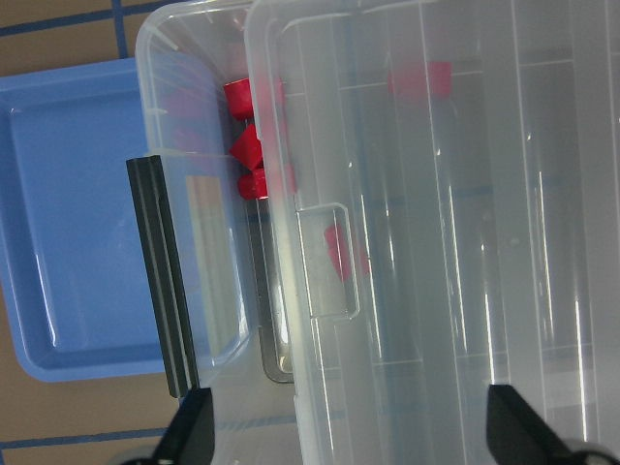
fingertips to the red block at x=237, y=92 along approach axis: 30 centimeters
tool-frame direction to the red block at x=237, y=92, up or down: Up
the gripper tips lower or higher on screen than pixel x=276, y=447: Higher
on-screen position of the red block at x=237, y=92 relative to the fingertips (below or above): Above
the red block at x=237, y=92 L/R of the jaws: Left
